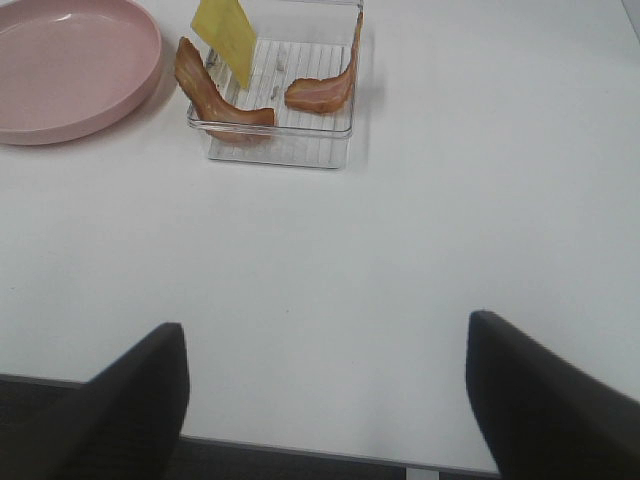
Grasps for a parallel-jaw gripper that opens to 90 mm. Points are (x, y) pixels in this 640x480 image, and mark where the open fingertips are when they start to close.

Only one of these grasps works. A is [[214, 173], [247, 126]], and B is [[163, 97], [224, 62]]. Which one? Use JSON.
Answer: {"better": "A", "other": "off_balance"}

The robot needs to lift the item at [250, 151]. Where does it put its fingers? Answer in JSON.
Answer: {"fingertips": [[247, 161], [258, 97]]}

